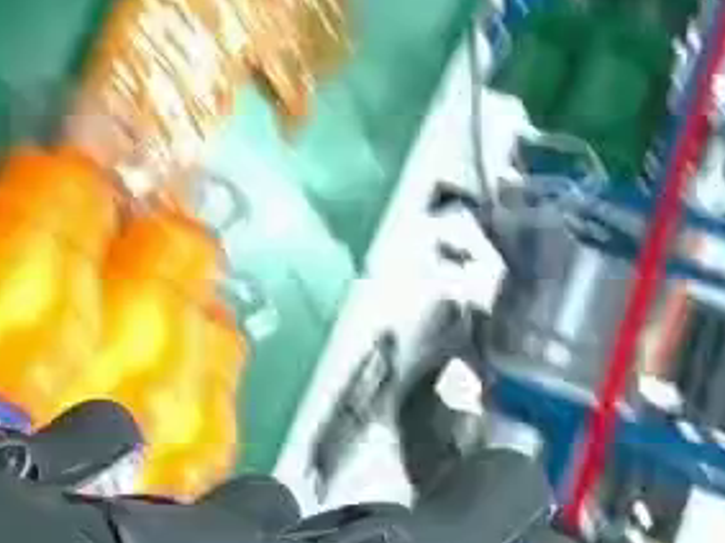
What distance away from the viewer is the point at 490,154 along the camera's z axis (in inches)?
36.12

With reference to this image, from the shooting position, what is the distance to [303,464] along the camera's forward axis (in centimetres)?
94.4

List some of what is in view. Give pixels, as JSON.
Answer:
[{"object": "bottles", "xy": [62, 313]}]

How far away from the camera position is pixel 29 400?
15.25 inches

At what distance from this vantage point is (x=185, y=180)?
55.1cm

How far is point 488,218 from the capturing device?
0.952 meters
